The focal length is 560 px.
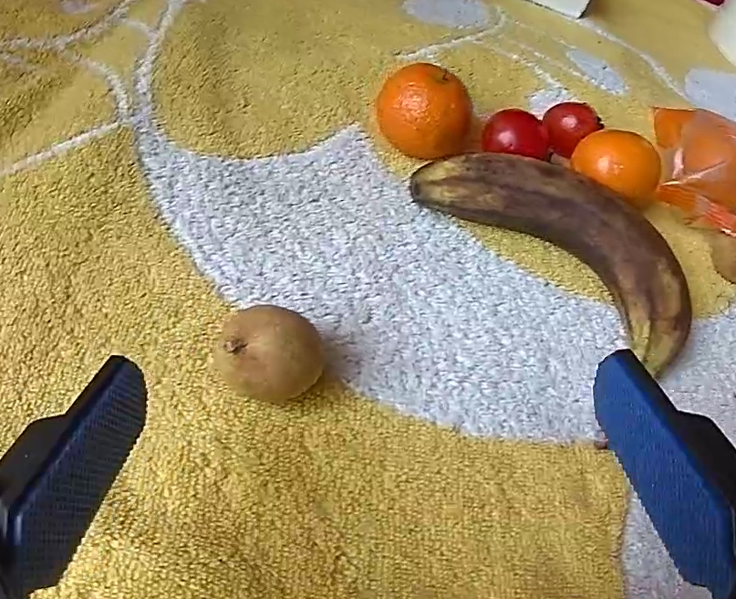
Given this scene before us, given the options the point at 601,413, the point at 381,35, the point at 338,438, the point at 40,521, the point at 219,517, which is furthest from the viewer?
the point at 381,35

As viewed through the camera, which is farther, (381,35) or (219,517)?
(381,35)

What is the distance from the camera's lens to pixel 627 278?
0.617 ft

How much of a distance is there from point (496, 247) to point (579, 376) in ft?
0.190

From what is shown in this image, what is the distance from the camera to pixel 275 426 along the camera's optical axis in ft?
0.501

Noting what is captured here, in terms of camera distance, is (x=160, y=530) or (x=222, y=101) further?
(x=222, y=101)

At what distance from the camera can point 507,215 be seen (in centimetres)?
20.0

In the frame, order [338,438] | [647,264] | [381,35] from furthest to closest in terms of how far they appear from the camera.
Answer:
1. [381,35]
2. [647,264]
3. [338,438]

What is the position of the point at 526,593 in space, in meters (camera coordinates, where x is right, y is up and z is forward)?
(0.042, -0.083, 0.135)

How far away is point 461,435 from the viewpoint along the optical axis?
0.162 metres

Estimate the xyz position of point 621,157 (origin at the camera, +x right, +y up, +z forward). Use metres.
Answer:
(0.105, 0.055, 0.209)

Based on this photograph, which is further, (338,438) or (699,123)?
(699,123)

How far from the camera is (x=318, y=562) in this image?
132mm

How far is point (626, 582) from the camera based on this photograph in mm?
140

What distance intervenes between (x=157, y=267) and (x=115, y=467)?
0.295 feet

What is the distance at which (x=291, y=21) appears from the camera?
26.3cm

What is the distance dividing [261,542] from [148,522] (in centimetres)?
2.9

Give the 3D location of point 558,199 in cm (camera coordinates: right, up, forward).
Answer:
(7.0, 3.5, 19.6)

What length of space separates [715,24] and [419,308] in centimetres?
44.9

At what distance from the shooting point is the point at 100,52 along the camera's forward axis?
0.221 metres

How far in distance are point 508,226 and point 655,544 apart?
127mm

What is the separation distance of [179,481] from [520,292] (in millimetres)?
130

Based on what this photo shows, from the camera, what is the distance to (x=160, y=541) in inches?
4.93
